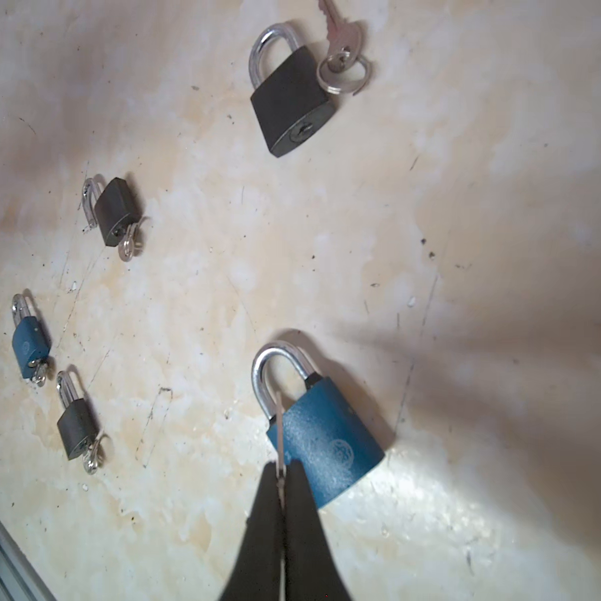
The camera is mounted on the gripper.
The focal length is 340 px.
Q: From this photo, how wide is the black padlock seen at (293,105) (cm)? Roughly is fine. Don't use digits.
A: Three centimetres.
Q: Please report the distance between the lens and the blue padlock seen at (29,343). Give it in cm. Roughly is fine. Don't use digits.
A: Twenty-eight centimetres.
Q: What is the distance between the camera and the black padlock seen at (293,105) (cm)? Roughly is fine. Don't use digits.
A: Fourteen centimetres.
